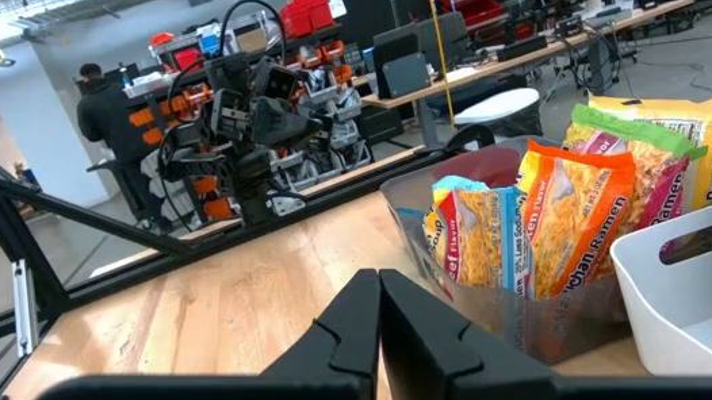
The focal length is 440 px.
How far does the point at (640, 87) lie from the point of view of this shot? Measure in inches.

144.8 in.

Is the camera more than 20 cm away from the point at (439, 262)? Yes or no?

Yes.

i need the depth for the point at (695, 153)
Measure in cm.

28.5 cm.

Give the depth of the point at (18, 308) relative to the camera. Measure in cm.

61.9 cm.

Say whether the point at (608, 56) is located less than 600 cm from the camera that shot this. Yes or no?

Yes.

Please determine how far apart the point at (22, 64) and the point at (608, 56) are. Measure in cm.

575.3 cm.

